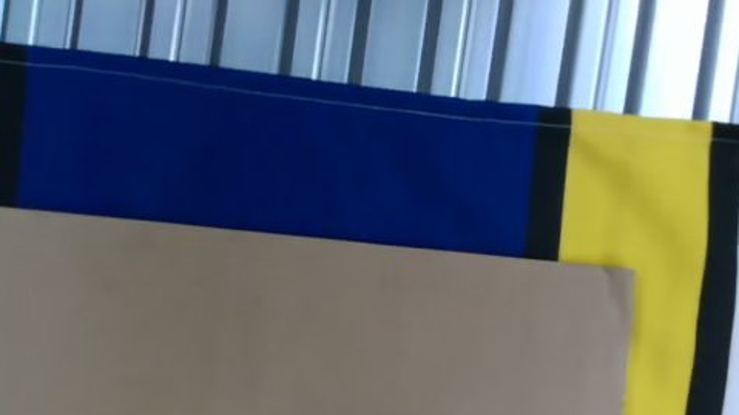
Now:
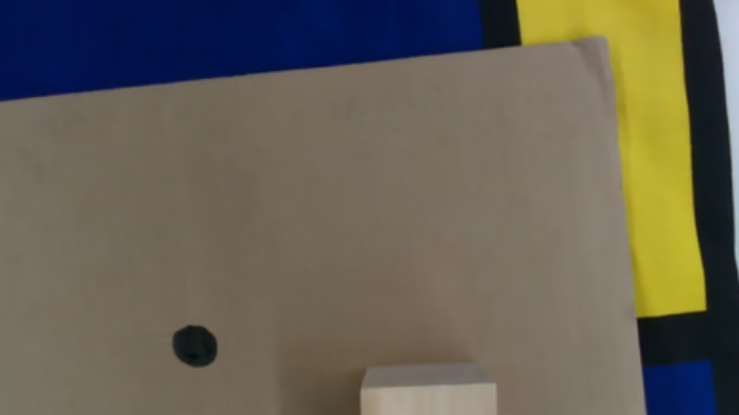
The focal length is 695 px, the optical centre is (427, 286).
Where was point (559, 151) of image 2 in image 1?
[572, 361]
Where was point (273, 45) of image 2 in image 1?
[341, 216]
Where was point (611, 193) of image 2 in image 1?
[611, 407]
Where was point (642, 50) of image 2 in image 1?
[664, 286]
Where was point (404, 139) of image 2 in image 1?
[437, 321]
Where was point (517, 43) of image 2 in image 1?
[554, 259]
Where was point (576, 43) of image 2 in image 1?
[606, 270]
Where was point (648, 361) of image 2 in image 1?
out of view
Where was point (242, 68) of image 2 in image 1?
[309, 230]
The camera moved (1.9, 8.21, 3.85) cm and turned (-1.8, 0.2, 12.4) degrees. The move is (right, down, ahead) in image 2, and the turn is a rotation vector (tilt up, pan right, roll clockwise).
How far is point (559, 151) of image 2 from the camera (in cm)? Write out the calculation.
Same point in image 1: (572, 361)
Lens distortion: small
With the camera's turn undone = (572, 361) rotated by (1.8, -0.2, -12.4) degrees = (580, 307)
Parallax in y = 307 - 151 = 156 px
Pixels from centre = 307 - 286 = 21 px
Depth = (focal length * move down - pixels from centre * move ahead) / parallax = (695 * 8.21 - 21 * 3.85) / 156 = (5705.95 - 80.85) / 156 = 5625.1 / 156 = 36.1 cm
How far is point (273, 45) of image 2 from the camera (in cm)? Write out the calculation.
Same point in image 1: (341, 216)
Lens distortion: small
With the camera's turn undone = (341, 216) rotated by (1.8, -0.2, -12.4) degrees = (323, 214)
Parallax in y = 214 - 45 = 169 px
Pixels from centre = 214 - 286 = -72 px
Depth = (focal length * move down - pixels from centre * move ahead) / parallax = (695 * 8.21 - (-72) * 3.85) / 169 = (5705.95 - (-277.2)) / 169 = 5983.15 / 169 = 35.4 cm
